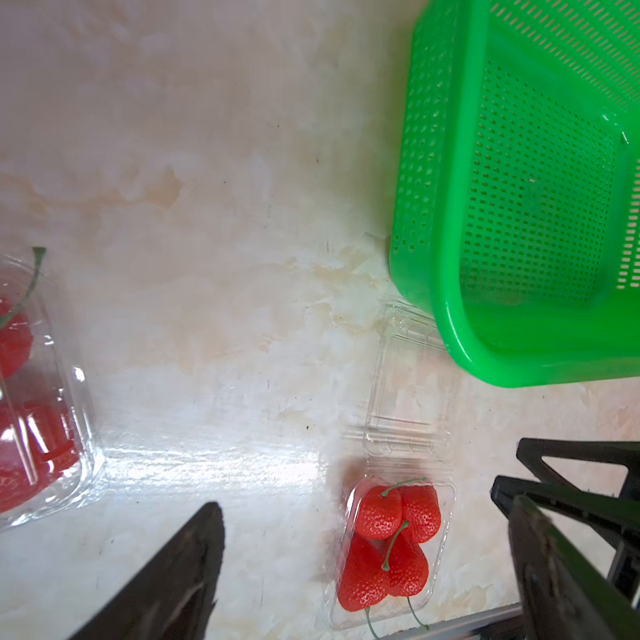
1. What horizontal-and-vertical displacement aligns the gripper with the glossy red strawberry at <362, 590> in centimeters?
Right 0.1 centimeters / down 18.5 centimeters
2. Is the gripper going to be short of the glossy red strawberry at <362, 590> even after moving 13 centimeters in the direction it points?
No
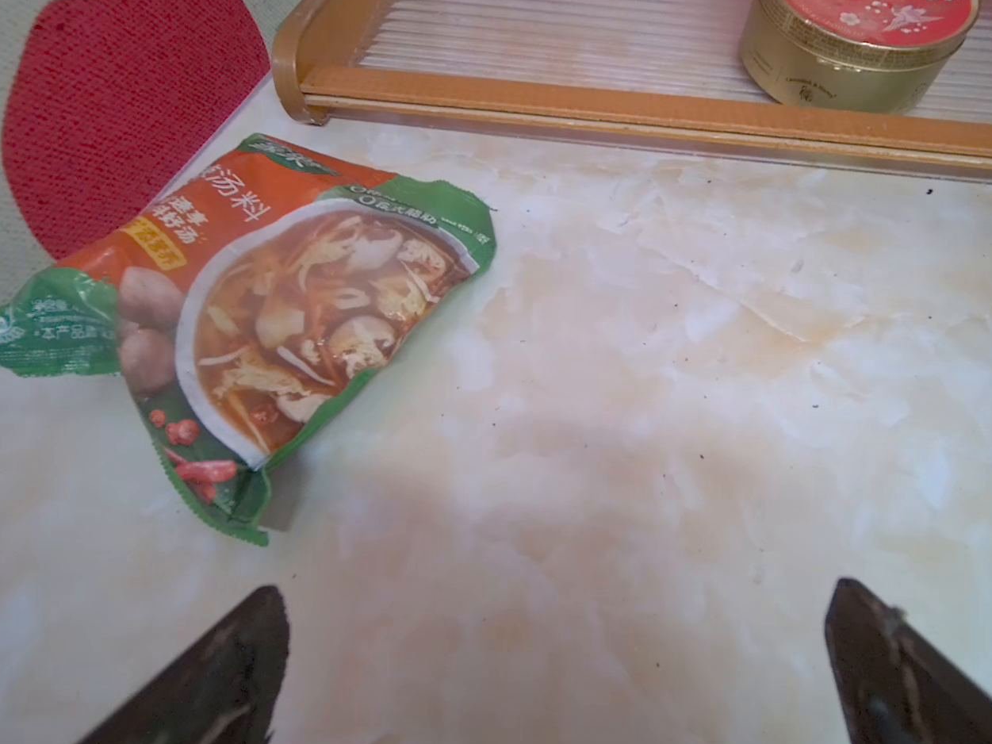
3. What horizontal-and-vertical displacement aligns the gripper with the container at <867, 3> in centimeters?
Right 14.6 centimeters / up 9.4 centimeters
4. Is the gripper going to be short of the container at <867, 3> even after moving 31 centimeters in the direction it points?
No
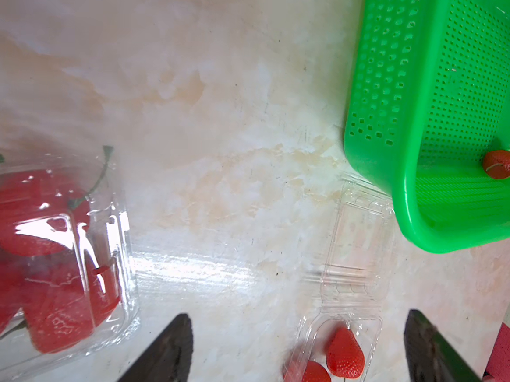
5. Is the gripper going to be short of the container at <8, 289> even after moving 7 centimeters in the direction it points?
No
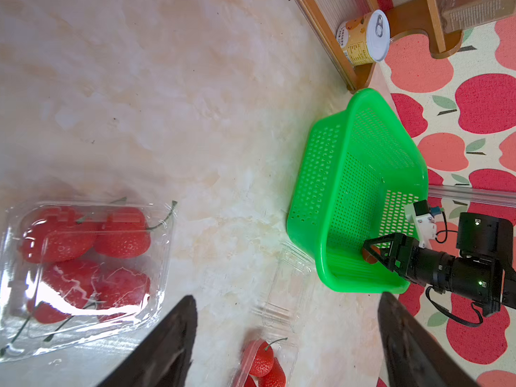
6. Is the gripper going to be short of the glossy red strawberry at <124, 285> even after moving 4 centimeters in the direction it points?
Yes
